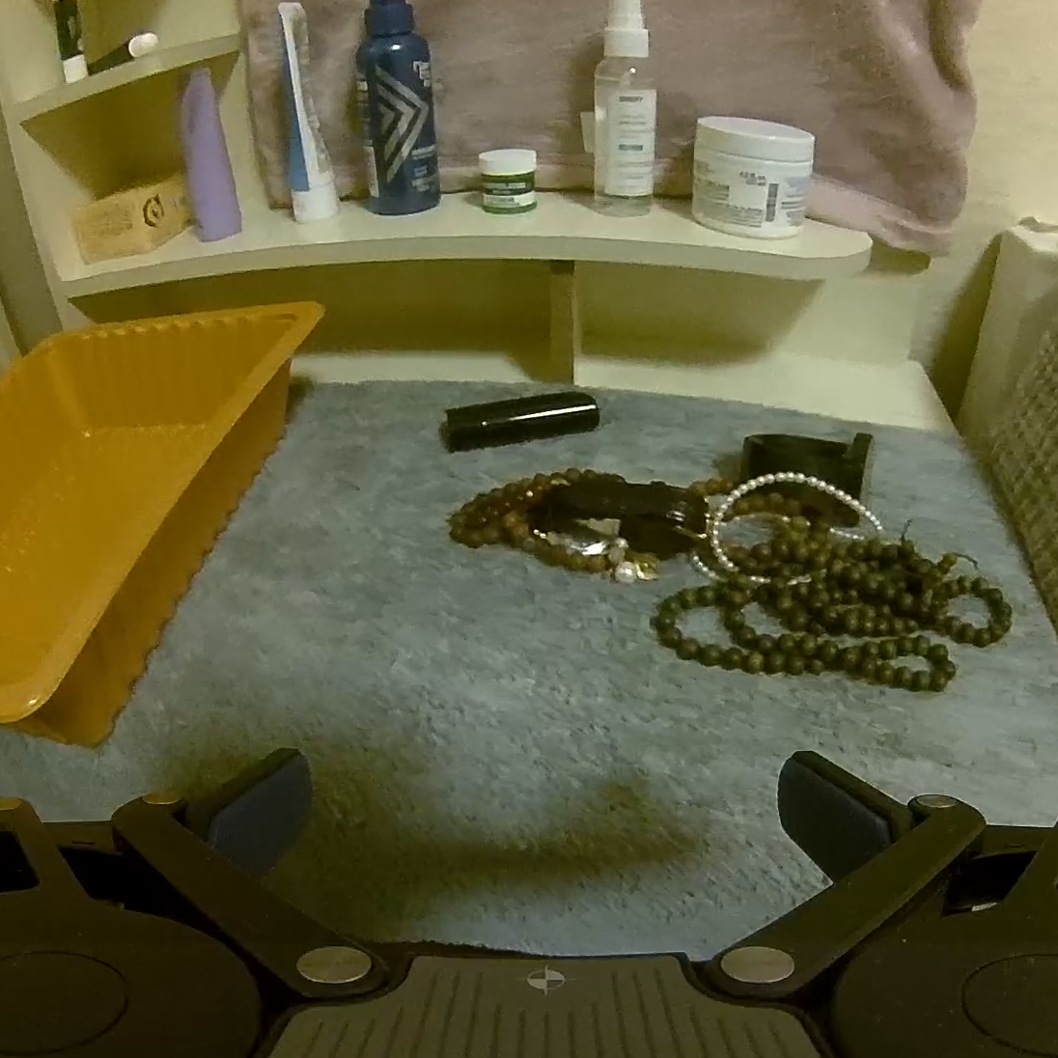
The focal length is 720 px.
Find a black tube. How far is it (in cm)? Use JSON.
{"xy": [523, 421], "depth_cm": 35.5}
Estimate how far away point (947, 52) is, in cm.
26.9
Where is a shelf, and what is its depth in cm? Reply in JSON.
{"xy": [470, 250], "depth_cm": 33.8}
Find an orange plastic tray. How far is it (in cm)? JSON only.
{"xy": [65, 515], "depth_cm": 33.8}
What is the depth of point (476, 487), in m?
0.338
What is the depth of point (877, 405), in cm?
39.9
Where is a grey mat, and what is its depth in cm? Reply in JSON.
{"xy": [509, 689], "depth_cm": 25.7}
